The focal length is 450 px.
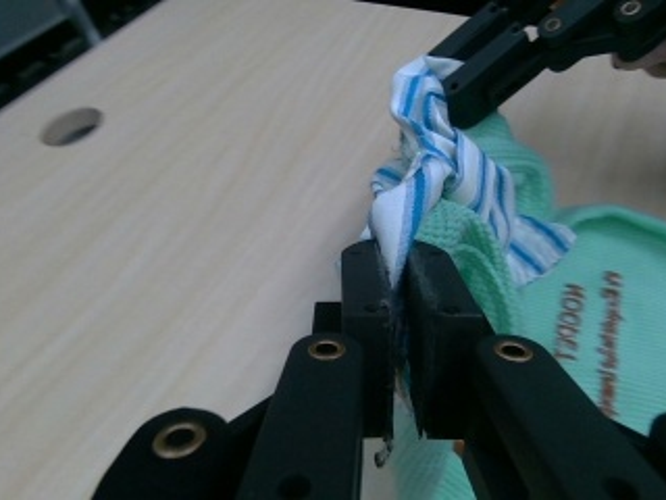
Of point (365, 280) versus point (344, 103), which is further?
point (344, 103)

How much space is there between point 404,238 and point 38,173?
341mm

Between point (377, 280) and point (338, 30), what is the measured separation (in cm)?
38.1

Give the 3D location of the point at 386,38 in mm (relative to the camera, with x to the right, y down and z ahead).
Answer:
(46, -183, 388)

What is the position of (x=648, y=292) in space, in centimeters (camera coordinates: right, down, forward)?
(15.2, 2.1, 21.0)

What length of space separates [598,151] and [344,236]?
0.171 m

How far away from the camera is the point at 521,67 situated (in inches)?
6.25

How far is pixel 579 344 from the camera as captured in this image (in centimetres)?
19.9

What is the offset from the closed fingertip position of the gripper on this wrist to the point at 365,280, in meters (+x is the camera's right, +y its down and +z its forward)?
(-0.008, -0.002, -0.028)

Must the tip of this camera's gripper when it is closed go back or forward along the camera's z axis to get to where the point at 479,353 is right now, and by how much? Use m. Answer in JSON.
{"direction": "back", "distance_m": 0.047}

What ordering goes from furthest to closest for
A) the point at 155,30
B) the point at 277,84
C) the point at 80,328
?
1. the point at 155,30
2. the point at 277,84
3. the point at 80,328

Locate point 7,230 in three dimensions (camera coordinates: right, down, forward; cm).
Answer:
(-21.6, -1.3, 30.7)

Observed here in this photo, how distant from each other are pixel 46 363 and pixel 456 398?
0.239 m

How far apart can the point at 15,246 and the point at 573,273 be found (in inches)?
13.10

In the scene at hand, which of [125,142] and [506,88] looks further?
[125,142]

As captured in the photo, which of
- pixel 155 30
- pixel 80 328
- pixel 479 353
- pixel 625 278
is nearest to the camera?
pixel 479 353

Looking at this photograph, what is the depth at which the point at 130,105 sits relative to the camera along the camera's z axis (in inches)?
14.93

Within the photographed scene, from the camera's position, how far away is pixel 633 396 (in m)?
0.183

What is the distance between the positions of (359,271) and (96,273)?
0.772 ft

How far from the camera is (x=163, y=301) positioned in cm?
25.3

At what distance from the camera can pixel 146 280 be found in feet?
0.867

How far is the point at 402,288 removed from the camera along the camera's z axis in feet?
0.304

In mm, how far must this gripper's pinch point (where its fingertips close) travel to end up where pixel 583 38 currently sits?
109

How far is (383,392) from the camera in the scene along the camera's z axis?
0.076 metres

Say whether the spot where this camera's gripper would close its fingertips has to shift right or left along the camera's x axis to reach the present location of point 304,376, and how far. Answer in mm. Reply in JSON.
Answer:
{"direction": "left", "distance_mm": 18}

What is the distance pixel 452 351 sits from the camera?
0.071 metres

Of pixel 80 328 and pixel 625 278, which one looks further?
pixel 80 328
